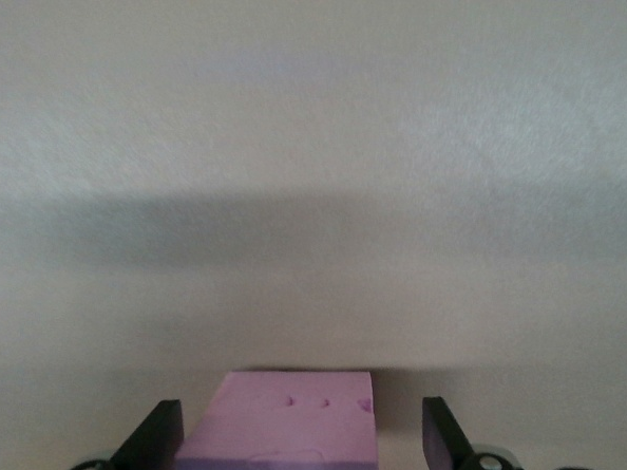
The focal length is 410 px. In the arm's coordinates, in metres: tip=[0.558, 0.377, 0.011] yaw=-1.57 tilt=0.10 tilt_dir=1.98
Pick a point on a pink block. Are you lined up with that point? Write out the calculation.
Pink block: pixel (281, 444)
Where the gripper would land: (303, 403)
Offset right in the image ~ -0.002 m
Offset up in the image ~ 0.006 m (as if seen from straight overhead; perspective puts the point's pixel below the landing spot)
Image right, in the arm's axes = (cos(yaw), sin(yaw)) = (cos(-1.57), sin(-1.57)) = (0.001, -1.000)
Image up, in the arm's axes = (-sin(yaw), cos(yaw)) = (1.000, 0.001)
Move = offset right * image right + offset up * image up = -0.002 * (0.001, -1.000) + 0.006 * (1.000, 0.001) = (0.006, 0.002) m
New position = tip + move = (0.558, 0.377) + (0.006, 0.002) = (0.564, 0.379) m
Distance to move = sqrt(0.006**2 + 0.002**2) = 0.006 m
Lined up (within 0.02 m)? 0.006 < 0.02, so yes
